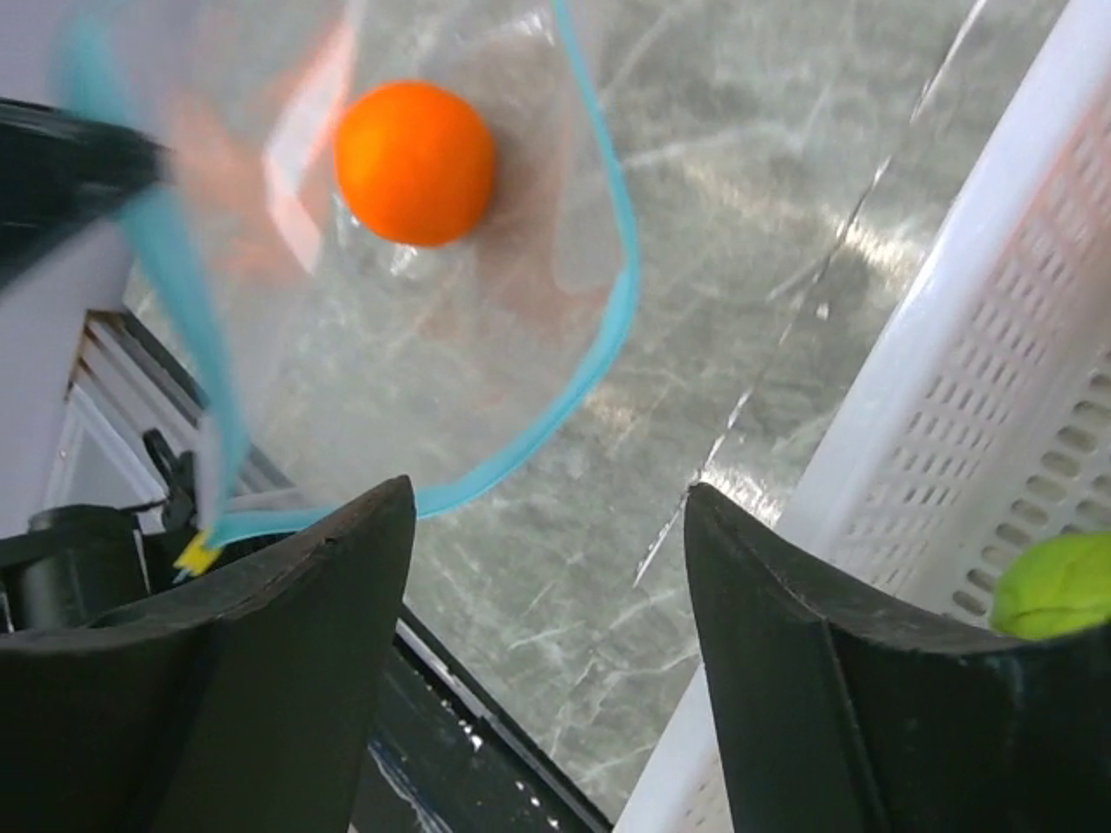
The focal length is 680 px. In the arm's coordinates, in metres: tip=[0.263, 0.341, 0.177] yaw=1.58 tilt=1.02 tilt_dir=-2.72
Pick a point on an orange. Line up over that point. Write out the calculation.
Orange: at (414, 146)
Spot straight below the gripper: (773, 462)
Offset right in the picture: about -0.147 m
Offset up in the picture: about 0.145 m
Picture right, in the arm's axes = (cos(yaw), sin(yaw)) = (cos(1.58), sin(1.58)) = (-0.009, 1.000)
Picture up, in the arm's axes = (-sin(yaw), cos(yaw)) = (-1.000, -0.009)
Move = offset right * picture right + offset up * picture up = -0.147 * (-0.009, 1.000) + 0.145 * (-1.000, -0.009) = (-0.144, -0.148) m
Target = tip + move = (0.263, 0.341) + (-0.144, -0.148) = (0.119, 0.193) m
Distance to move = sqrt((-0.144)^2 + (-0.148)^2) = 0.206 m
Lined up before moving (within 0.02 m)? 0.206 >= 0.02, so no
